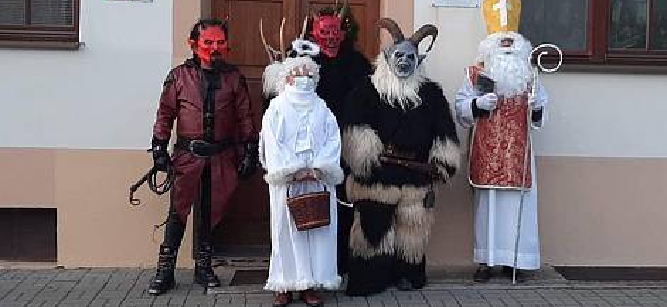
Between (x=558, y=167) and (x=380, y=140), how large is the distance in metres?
1.76

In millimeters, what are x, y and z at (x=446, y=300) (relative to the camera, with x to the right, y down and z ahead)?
(798, 1036, 6448)

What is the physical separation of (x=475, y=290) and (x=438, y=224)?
0.75 metres

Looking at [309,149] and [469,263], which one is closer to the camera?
[309,149]

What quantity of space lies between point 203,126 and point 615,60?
346 cm

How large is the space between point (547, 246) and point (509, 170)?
1.03m

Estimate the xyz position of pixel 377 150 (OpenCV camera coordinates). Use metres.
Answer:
(0.31, -0.02, 6.42)

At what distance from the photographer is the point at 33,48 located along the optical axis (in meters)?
7.12

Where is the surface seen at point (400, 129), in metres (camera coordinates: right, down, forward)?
(0.47, -0.17, 6.47)

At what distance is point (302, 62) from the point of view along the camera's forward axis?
6.13 meters

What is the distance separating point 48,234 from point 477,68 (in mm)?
3606

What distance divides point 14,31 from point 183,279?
7.73ft

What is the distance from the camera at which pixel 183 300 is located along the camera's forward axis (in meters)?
6.44

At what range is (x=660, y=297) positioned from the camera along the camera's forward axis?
6551 mm

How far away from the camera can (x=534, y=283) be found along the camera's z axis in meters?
6.96

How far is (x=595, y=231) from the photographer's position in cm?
744

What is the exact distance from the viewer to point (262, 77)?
23.5ft

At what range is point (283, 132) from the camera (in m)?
6.07

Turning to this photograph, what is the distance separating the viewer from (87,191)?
7.22 metres
